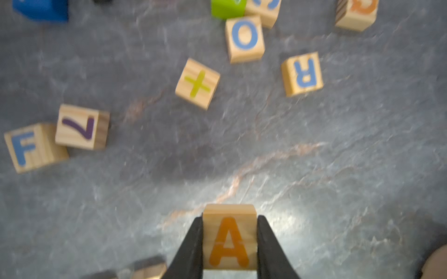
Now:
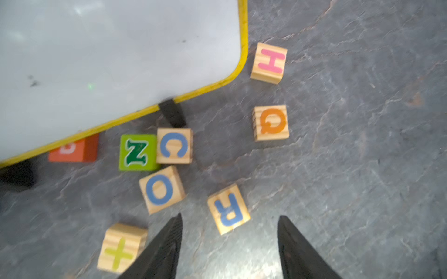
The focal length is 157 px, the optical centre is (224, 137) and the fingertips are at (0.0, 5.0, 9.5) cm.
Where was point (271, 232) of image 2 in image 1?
[329, 113]
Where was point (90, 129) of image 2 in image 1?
out of view
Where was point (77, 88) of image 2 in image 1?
out of view
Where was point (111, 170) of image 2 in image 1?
[190, 12]
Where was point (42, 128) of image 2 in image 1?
out of view
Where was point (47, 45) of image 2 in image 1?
out of view
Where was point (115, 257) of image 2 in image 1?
[193, 86]
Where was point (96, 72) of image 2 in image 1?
out of view
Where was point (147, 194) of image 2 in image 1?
[232, 35]
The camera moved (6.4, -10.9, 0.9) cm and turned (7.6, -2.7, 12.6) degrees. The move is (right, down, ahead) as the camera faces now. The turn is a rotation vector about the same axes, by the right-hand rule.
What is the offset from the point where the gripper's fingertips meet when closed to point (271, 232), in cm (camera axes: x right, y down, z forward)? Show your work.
Match in image 1: (329, 113)
Lens distortion: small
Without the rotation = (329, 113) rotated by (-7.6, 2.7, -12.6) degrees = (332, 110)
Parallax in y = 110 - 232 = -122 px
Pixels from centre = 110 - 137 = -27 px
Depth = (focal length * move down - pixels from centre * move ahead) / parallax = (157 * (-10.9) - (-27) * 0.9) / (-122) = (-1711.3 - (-24.3)) / (-122) = -1687 / (-122) = 13.8 cm
Right of the camera: about 4.1 cm
Down from the camera: about 7.8 cm
From the fingertips = (right, down, depth) - fingertips = (4.1, 7.8, 13.8) - (0.0, 5.0, 9.5) = (4.1, 2.8, 4.3) cm
Between the fingers? no
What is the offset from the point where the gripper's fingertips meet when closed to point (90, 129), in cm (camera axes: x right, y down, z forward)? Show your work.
Match in image 1: out of view, so can't triangulate
Depth by eye: about 13.2 cm
Right of the camera = (x - centre x) * depth / focal length = (90 - 224) * 13.2 / 157 = -11.3 cm
Down from the camera = (y - centre y) * depth / focal length = (129 - 137) * 13.2 / 157 = -0.7 cm
From the fingertips = (right, down, depth) - fingertips = (-11.3, -0.7, 13.2) - (0.0, 5.0, 9.5) = (-11.3, -5.7, 3.7) cm
Between the fingers? no
